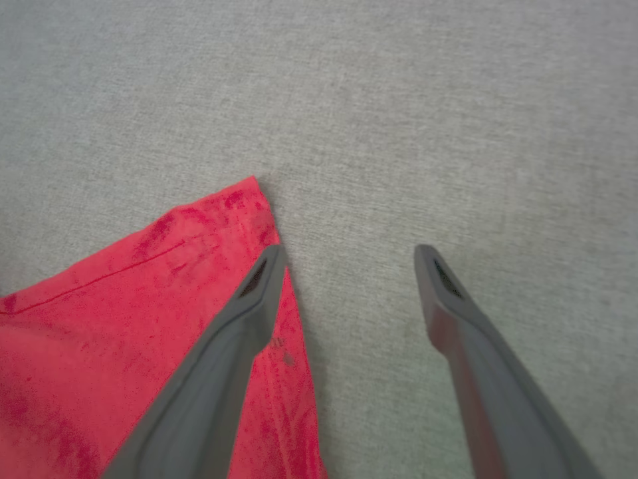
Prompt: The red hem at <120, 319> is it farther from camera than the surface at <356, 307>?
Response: Yes.

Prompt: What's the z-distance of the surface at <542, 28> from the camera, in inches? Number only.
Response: 6.2

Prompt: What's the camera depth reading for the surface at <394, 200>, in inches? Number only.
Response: 5.9

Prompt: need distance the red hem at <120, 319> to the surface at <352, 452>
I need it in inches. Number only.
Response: 5.0

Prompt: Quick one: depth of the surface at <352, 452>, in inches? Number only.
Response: 5.3

